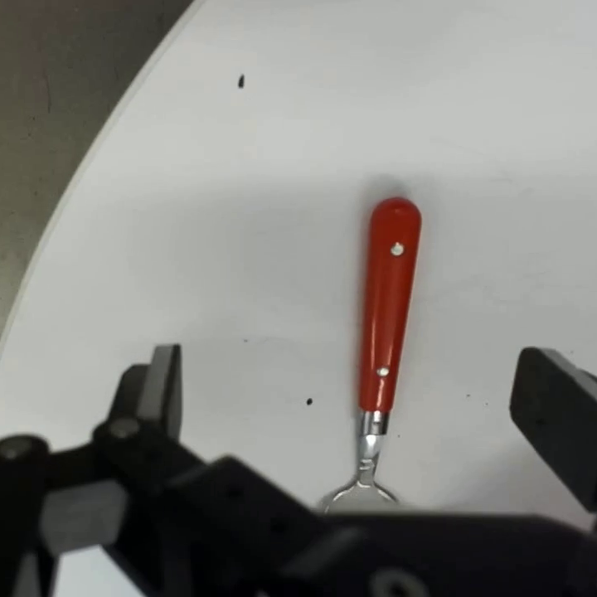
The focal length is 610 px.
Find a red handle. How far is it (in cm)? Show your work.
Pixel: (394, 218)
Edge pixels: (364, 302), (408, 306)
Size in pixels = sqrt((408 - 364)^2 + (306 - 302)^2) = 44 px
Physical size ≈ 1.6 cm
Depth = focal length * physical size / size in pixels = 610 * 1.6 / 44 = 22.2 cm
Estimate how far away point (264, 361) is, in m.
0.242
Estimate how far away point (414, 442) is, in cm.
25.7
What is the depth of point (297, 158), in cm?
20.8
